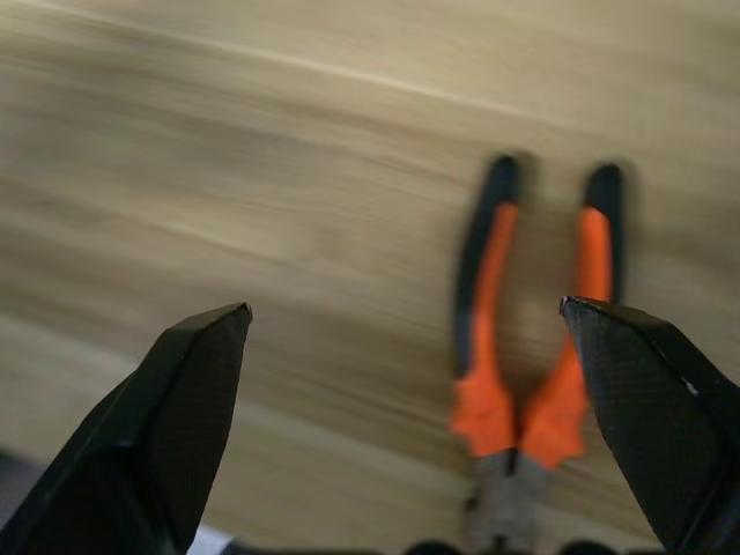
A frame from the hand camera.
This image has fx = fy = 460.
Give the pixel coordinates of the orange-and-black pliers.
487,359

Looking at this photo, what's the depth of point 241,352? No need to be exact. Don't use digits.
Ninety-eight millimetres.

